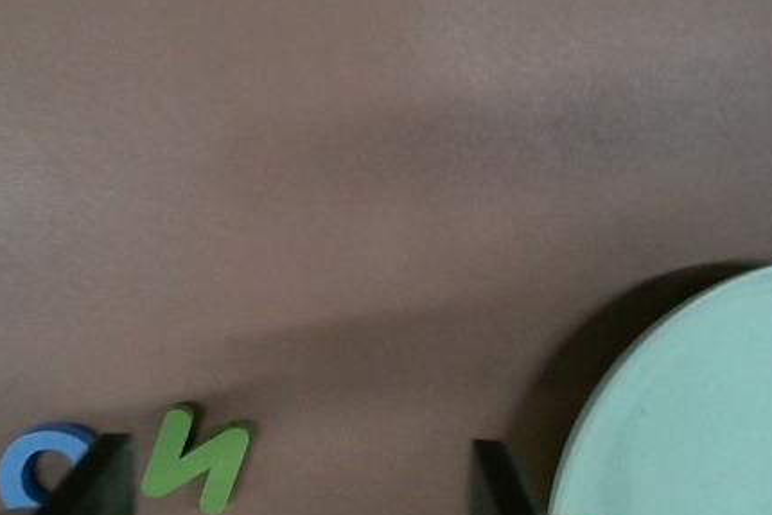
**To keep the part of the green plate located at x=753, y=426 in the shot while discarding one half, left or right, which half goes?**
Left

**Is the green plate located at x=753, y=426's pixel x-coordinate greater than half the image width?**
Yes

